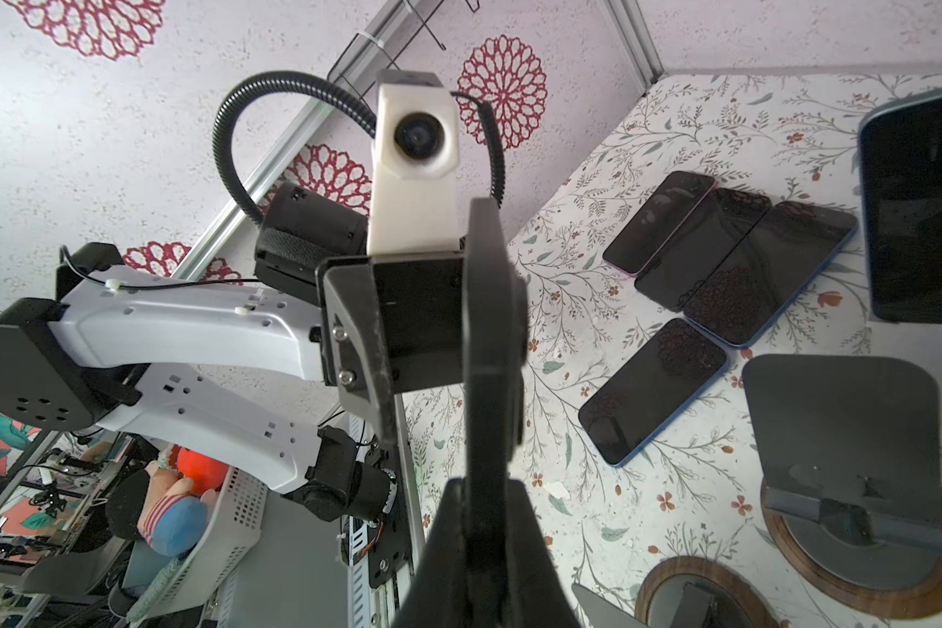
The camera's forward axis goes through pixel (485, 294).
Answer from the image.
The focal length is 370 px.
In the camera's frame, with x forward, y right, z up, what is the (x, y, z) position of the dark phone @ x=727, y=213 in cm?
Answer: (40.2, 26.5, 7.9)
